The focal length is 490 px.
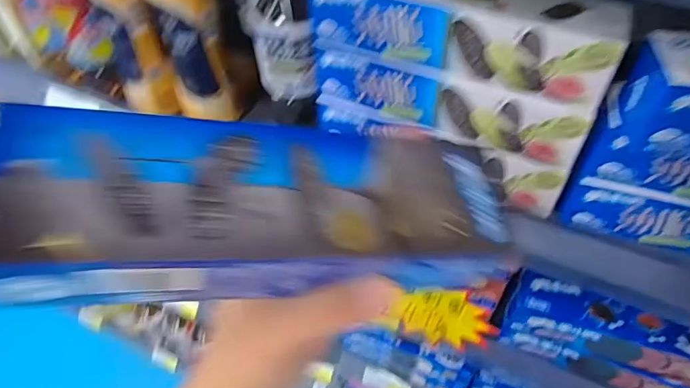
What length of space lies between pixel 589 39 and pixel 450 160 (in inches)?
6.20

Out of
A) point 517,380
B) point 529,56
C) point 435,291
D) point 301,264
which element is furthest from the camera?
point 517,380

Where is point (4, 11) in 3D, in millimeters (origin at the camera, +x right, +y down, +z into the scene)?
(-404, -217, 589)

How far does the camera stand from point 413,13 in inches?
12.69

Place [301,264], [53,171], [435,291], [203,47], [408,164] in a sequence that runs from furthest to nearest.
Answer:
1. [435,291]
2. [203,47]
3. [408,164]
4. [301,264]
5. [53,171]

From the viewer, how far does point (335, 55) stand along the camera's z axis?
37.6 cm

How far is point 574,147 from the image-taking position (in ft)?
1.114

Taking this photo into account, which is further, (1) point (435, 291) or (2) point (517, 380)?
(2) point (517, 380)

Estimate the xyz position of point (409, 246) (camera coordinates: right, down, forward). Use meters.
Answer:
(0.024, 0.019, 0.180)

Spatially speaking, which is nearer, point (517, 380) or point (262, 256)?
point (262, 256)

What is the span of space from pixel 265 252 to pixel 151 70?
43.5cm

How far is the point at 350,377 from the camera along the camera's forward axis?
105.5cm

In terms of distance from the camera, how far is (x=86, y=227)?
0.148 m

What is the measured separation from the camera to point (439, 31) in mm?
321

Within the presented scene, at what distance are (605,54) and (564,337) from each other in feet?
1.133

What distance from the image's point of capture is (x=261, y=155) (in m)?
0.174

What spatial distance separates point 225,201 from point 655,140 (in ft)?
0.841

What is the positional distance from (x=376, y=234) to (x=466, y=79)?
20.4cm

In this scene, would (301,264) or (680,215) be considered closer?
(301,264)

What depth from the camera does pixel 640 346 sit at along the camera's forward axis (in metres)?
0.482

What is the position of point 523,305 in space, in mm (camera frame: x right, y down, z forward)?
(189, 118, 516)

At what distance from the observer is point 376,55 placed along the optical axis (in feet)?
1.185

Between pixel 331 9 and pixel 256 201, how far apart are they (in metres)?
0.225
